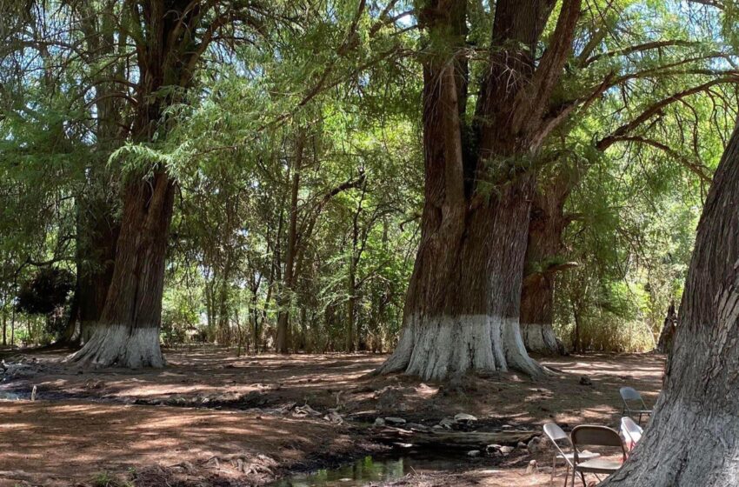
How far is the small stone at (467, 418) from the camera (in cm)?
1035.9
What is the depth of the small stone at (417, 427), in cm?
1017.2
